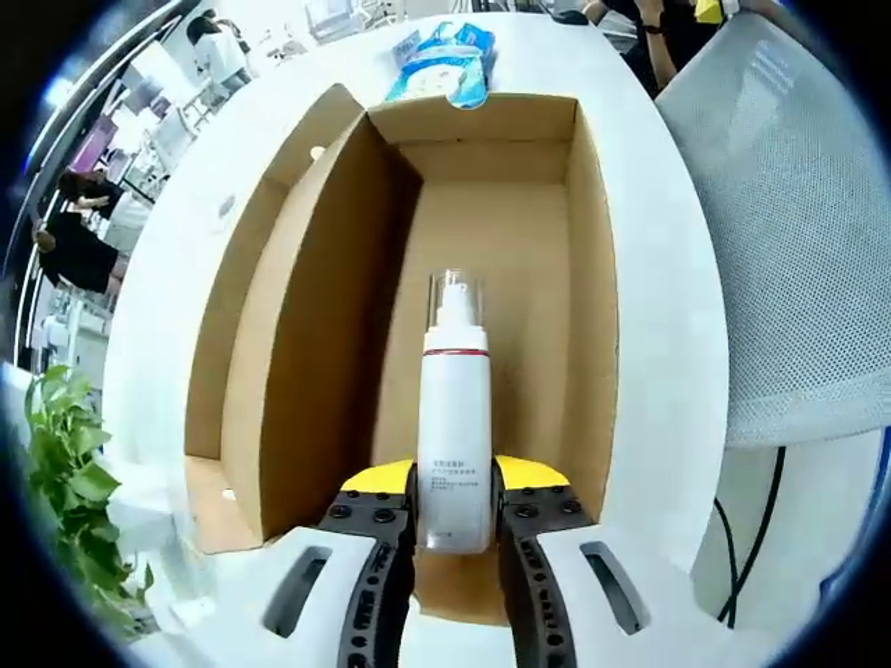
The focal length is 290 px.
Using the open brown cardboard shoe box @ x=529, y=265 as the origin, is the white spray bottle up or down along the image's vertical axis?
down
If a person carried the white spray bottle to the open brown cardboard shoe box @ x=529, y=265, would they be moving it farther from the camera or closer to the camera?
farther
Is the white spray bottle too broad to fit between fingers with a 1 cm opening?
yes
